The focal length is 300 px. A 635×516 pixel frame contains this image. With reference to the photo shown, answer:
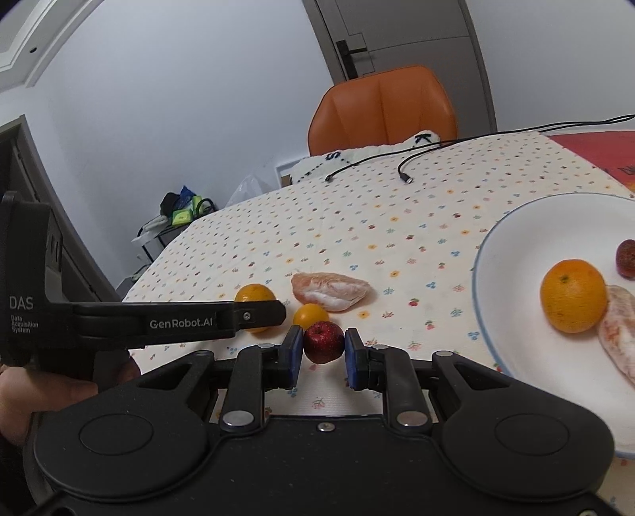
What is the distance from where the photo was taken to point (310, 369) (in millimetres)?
184

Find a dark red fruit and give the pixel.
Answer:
(626, 258)

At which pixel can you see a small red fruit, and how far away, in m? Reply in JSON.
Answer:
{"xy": [324, 341], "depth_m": 0.129}

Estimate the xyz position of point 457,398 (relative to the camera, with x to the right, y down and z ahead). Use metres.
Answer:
(0.033, 0.034, 0.064)

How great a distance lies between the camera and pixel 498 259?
6.35 inches

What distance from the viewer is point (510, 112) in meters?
1.170

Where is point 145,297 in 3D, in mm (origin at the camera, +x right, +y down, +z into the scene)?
(-257, 50, 361)

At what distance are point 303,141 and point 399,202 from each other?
145.4 cm

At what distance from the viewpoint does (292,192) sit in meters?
0.500

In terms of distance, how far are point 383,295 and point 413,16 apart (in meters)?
1.684

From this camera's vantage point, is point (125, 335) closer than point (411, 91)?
Yes

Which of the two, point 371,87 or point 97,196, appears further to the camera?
point 97,196

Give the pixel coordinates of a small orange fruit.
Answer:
[310, 316]

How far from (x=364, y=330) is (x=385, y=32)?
65.17 inches

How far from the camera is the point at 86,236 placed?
6.917 ft

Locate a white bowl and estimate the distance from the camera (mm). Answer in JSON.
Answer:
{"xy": [508, 278], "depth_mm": 158}

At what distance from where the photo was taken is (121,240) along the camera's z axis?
6.914 ft

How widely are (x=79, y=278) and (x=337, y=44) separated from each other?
9.499 feet

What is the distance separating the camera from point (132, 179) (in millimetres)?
1790

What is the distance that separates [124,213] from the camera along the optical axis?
1958mm

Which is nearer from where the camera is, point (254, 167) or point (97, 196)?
point (254, 167)

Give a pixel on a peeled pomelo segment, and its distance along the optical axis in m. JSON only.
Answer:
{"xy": [330, 292], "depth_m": 0.217}
